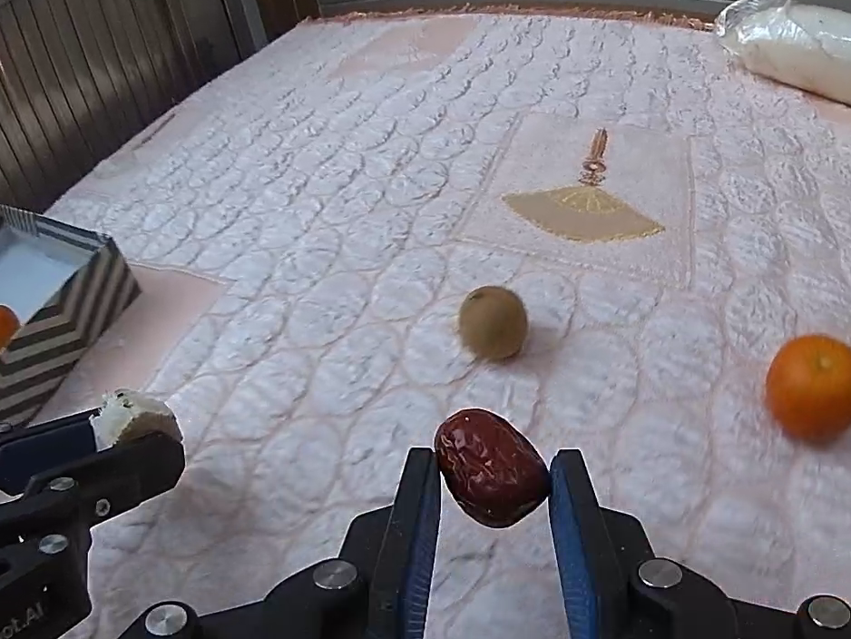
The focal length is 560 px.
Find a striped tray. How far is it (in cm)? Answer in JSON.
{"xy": [78, 285], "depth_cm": 21.5}
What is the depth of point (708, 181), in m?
0.263
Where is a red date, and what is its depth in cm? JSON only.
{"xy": [496, 477], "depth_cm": 11.3}
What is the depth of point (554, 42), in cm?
42.6
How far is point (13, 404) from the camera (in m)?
0.188
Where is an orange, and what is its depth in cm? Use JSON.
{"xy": [814, 379], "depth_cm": 14.5}
